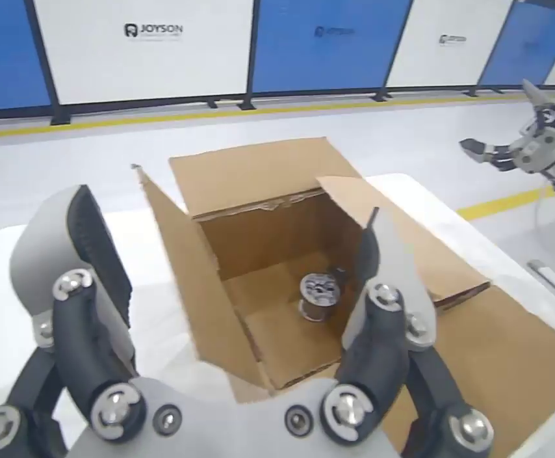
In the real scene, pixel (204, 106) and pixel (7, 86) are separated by 1.49m, point to point.
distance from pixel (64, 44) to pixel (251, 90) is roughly 1.50m
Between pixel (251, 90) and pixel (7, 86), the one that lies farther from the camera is pixel (251, 90).
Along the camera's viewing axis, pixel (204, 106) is 2.62m out.
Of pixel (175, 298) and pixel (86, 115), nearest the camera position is pixel (175, 298).
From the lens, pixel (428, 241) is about 0.43m away.
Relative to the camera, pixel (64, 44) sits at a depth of 1.81m.
